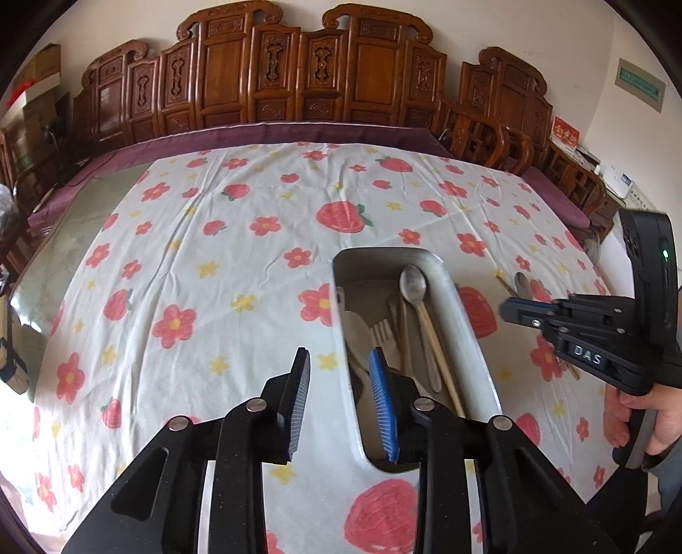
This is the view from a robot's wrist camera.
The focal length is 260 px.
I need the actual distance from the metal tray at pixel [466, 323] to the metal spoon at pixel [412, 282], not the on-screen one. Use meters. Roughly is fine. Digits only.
0.08
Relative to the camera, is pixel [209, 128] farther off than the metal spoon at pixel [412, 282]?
yes
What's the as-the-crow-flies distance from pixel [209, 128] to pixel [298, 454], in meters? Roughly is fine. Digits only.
1.35
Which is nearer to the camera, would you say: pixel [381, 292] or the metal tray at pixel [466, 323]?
metal tray at pixel [466, 323]
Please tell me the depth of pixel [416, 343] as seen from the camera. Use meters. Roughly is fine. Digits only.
0.26
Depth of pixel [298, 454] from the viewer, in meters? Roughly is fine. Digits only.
0.19
